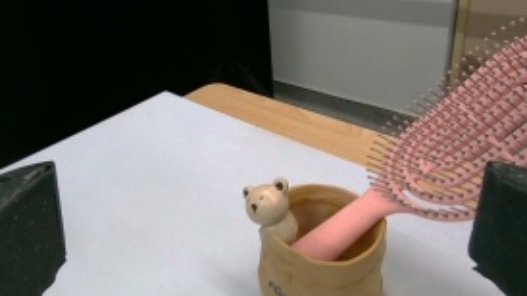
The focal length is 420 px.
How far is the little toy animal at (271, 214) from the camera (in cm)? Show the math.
Physical size: about 3.1 cm
Edge pixels: (264, 184), (276, 235)
Size in the image = sqrt((276 - 264)^2 + (235 - 184)^2) = 52 px
Depth = focal length * physical size / size in the image = 420 * 3.1 / 52 = 25.0 cm
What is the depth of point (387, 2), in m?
1.394
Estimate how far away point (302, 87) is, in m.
1.832
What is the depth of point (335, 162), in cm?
43.9
